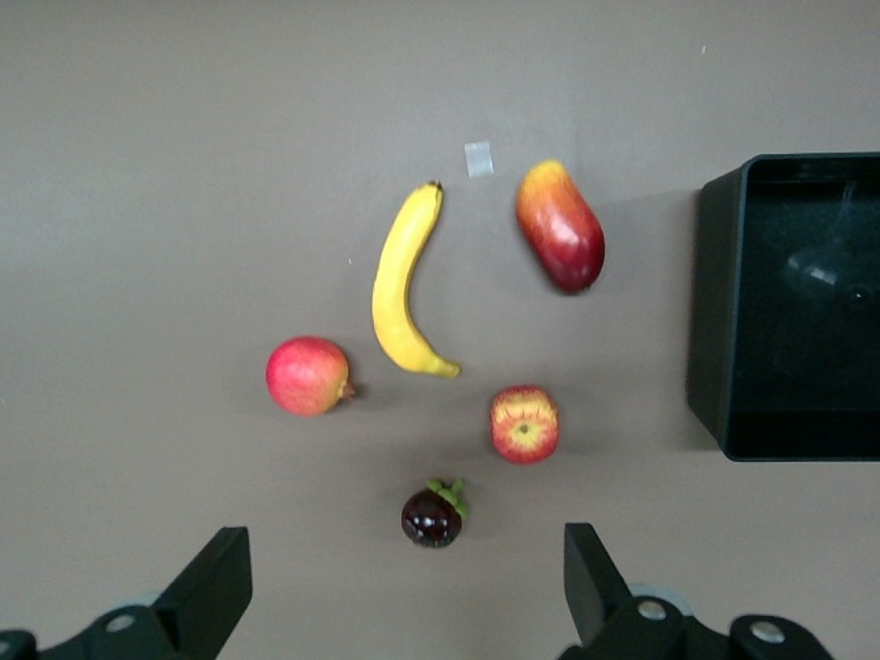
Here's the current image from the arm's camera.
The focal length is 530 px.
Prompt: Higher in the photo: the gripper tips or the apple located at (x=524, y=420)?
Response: the apple located at (x=524, y=420)

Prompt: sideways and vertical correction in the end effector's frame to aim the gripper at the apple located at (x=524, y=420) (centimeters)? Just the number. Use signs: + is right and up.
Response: (8.3, -4.3)

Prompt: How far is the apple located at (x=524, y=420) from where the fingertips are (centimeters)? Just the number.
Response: 33.3

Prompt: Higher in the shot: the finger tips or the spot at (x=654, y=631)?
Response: the finger tips

